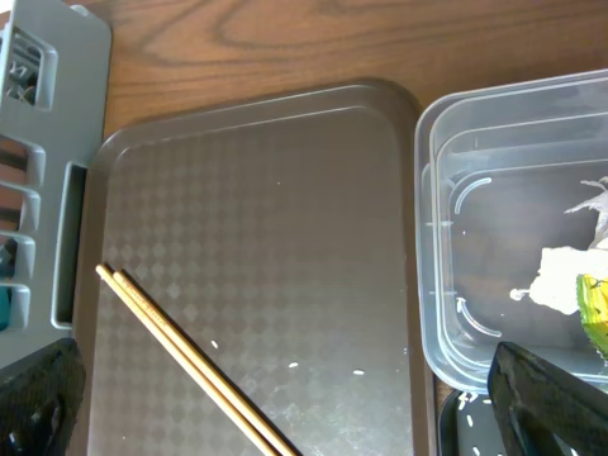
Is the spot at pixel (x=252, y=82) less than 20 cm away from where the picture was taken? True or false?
false
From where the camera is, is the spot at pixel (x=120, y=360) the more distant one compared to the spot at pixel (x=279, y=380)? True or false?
true
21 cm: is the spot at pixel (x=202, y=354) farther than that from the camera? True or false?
true
